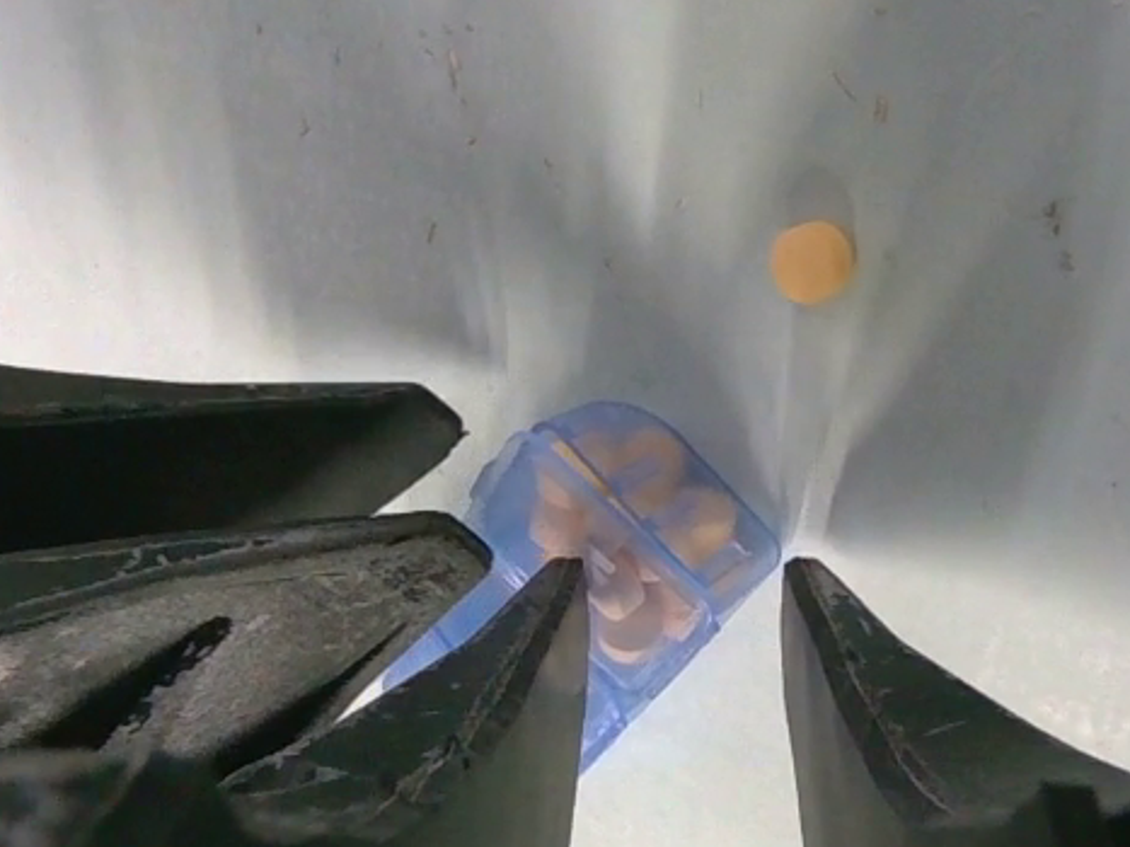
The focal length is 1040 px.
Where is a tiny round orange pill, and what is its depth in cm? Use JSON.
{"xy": [811, 250], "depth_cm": 13.3}
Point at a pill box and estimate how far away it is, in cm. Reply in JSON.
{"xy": [598, 492], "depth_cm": 14.8}
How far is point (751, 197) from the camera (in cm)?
14.2
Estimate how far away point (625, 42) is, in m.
0.145
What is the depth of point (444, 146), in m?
0.172
